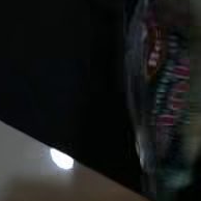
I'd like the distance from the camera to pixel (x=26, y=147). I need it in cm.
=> 68.7 centimeters.
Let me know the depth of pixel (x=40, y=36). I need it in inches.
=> 25.4 inches.
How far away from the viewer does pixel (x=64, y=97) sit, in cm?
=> 66.9 centimeters.
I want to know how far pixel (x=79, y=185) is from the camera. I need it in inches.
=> 27.8 inches.
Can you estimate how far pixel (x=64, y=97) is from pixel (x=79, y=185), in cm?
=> 14.9 centimeters.
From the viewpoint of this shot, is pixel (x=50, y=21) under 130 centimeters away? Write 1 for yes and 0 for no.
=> 1
